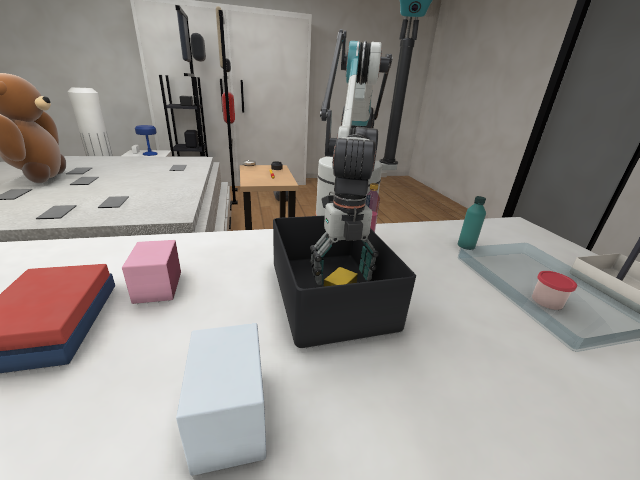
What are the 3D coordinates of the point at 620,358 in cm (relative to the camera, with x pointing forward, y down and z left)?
(57.1, 22.1, -56.0)

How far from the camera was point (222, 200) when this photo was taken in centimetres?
301.4

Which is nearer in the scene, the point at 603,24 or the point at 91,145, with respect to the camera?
the point at 603,24

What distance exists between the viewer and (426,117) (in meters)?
5.188

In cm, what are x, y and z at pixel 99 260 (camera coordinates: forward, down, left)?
(76.8, 5.1, 55.3)

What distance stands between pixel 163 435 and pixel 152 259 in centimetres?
33.4

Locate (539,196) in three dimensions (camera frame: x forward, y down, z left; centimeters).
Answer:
(166.0, -23.6, -118.9)

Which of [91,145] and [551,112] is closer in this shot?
[551,112]

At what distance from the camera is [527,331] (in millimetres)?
623

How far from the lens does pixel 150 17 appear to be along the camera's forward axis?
11.686 ft

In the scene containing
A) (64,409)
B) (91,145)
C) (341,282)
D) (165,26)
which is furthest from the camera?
(165,26)

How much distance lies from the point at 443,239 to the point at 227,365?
0.817 m

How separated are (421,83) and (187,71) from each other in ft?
11.937

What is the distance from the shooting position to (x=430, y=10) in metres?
4.675

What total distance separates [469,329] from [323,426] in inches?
14.27

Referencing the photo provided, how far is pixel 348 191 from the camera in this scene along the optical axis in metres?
0.572

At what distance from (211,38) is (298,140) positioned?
5.366 feet

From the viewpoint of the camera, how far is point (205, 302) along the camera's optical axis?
647 millimetres

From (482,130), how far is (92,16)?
5.144 m

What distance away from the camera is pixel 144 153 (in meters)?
3.482

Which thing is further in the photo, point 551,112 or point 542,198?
point 542,198

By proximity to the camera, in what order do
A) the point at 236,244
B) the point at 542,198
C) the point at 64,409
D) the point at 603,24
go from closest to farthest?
the point at 64,409 < the point at 236,244 < the point at 603,24 < the point at 542,198

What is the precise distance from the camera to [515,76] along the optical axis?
348.9cm
